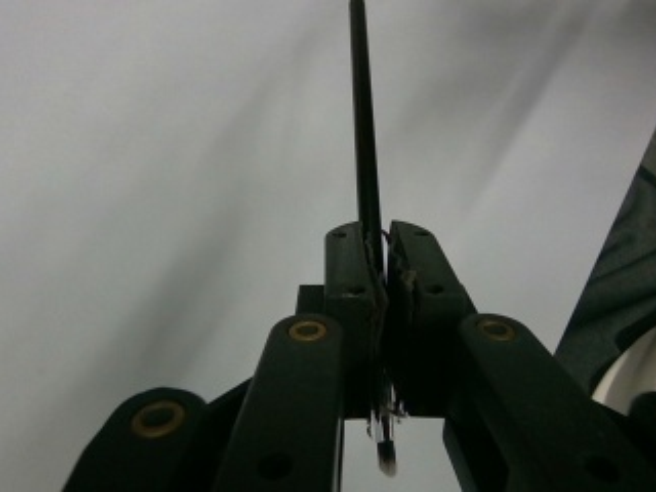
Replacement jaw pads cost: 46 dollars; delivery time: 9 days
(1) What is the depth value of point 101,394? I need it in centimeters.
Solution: 20.3 cm
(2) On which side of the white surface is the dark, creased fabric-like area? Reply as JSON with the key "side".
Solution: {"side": "right"}
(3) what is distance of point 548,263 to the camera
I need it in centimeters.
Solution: 24.9 cm
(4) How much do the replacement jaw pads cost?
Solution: 46 dollars
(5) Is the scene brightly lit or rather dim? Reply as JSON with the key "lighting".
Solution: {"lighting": "rather dim"}
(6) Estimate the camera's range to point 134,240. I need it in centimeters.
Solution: 21.6 cm
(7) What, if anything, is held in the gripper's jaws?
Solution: A thin black stick with a brush-like tip
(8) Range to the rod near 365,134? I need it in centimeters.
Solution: 11.3 cm
